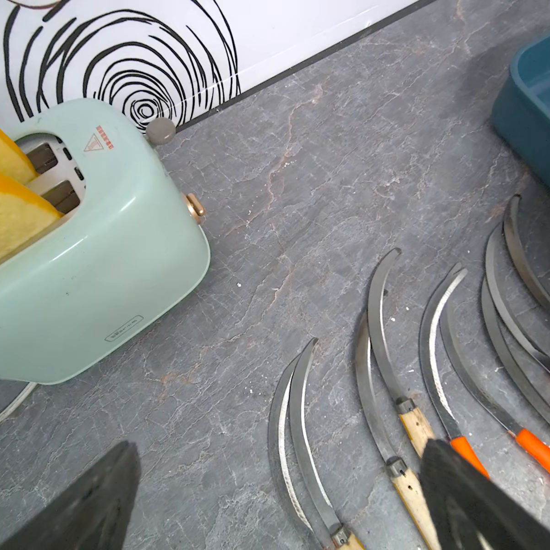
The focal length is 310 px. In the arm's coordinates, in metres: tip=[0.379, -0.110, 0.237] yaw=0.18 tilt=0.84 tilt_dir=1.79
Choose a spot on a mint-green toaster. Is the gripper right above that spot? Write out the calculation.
Mint-green toaster: pixel (30, 323)
Spot straight below the gripper: (291, 418)
Error right in the image: about -0.187 m
Error up in the image: about 0.065 m
Image right, in the arm's axes = (cos(yaw), sin(yaw)) = (cos(0.18), sin(0.18)) = (0.984, 0.179)
Image up, in the arm's axes = (-sin(yaw), cos(yaw)) = (-0.179, 0.984)
Move = error right * image right + error up * image up = -0.187 * (0.984, 0.179) + 0.065 * (-0.179, 0.984) = (-0.196, 0.030) m
Goal = tip + move = (0.379, -0.110) + (-0.196, 0.030) = (0.183, -0.080) m
Distance to move = sqrt((-0.196)^2 + 0.030^2) = 0.198 m
Lined up (within 0.02 m)? 0.198 >= 0.02, so no
